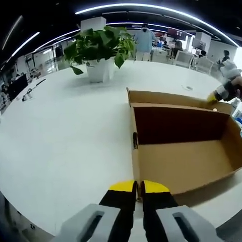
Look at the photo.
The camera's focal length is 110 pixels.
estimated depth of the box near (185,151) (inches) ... 8
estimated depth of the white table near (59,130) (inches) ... 11
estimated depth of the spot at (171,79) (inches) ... 22
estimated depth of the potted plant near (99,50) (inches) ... 14
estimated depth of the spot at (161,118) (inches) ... 8
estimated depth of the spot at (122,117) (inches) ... 12
